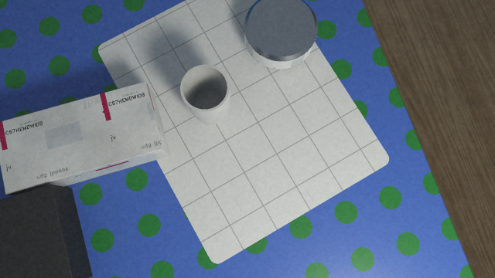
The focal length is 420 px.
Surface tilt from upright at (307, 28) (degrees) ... 90
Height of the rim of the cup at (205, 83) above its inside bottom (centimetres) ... 7
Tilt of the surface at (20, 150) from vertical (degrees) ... 90
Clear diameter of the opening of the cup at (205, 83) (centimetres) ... 5
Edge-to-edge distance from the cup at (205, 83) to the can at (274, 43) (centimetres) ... 5
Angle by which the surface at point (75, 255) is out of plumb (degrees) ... 0
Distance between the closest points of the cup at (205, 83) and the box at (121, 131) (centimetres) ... 4
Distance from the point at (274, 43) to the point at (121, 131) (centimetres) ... 20
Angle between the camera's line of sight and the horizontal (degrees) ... 79
